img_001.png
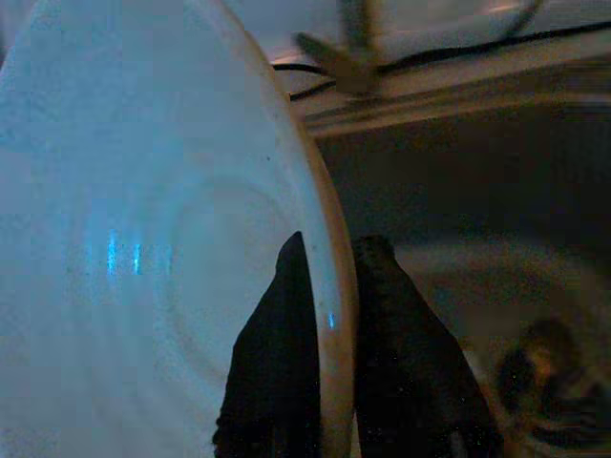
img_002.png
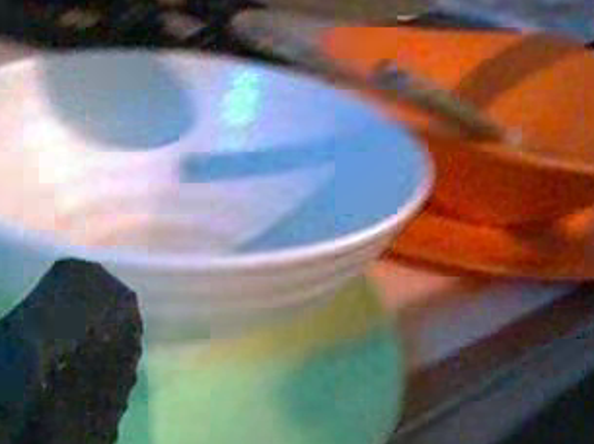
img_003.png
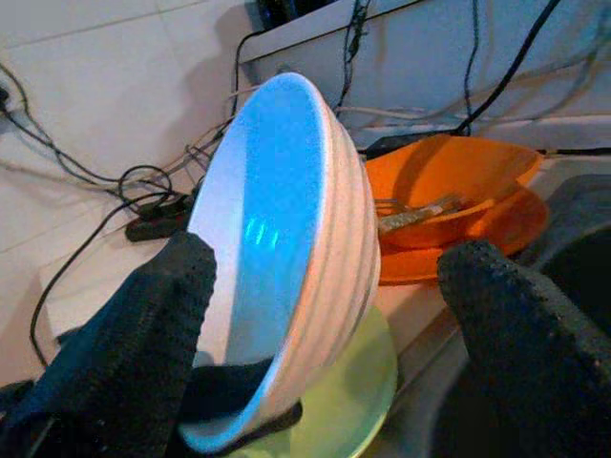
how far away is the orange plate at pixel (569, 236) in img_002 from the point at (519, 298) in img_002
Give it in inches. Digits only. 2.1
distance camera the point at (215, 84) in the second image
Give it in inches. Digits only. 12.5
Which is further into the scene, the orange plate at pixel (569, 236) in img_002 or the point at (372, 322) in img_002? orange plate at pixel (569, 236) in img_002
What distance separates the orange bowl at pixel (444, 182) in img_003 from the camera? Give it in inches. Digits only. 16.5
